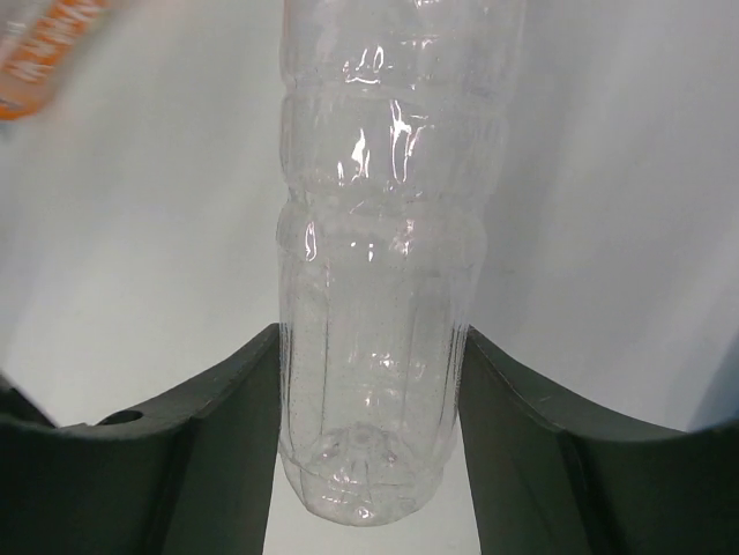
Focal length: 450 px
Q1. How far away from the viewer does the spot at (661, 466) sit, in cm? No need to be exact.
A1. 4 cm

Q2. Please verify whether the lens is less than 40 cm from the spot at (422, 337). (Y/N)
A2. Y

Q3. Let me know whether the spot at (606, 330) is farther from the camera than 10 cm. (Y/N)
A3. Y

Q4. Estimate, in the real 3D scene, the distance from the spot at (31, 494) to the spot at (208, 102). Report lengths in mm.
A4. 308 mm

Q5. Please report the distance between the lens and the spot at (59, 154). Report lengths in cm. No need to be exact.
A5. 36 cm

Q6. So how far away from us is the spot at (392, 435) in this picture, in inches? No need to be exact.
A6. 6 in

